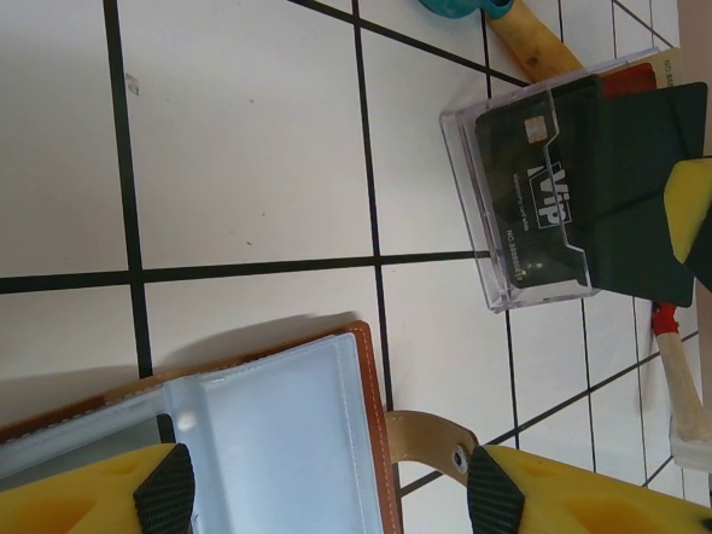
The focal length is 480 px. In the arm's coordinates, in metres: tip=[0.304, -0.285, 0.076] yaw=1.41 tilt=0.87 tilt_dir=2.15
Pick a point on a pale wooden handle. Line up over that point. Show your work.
Pale wooden handle: pixel (541, 54)
Going straight down, the gripper lands at: (199, 424)
Gap right in the picture ≈ 0.195 m
Gap up in the picture ≈ 0.182 m
Picture right, in the arm's axes = (cos(yaw), sin(yaw)) = (cos(1.41), sin(1.41)) = (0.160, 0.987)
Picture up, in the arm's axes = (-sin(yaw), cos(yaw)) = (-0.987, 0.160)
Move = gap right * picture right + gap up * picture up = 0.195 * (0.160, 0.987) + 0.182 * (-0.987, 0.160) = (-0.148, 0.222) m
Goal = tip + move = (0.304, -0.285) + (-0.148, 0.222) = (0.156, -0.063) m
Length of the move = sqrt((-0.148)^2 + 0.222^2) = 0.267 m
Lined up before moving (within 0.02 m)? 0.267 >= 0.02, so no
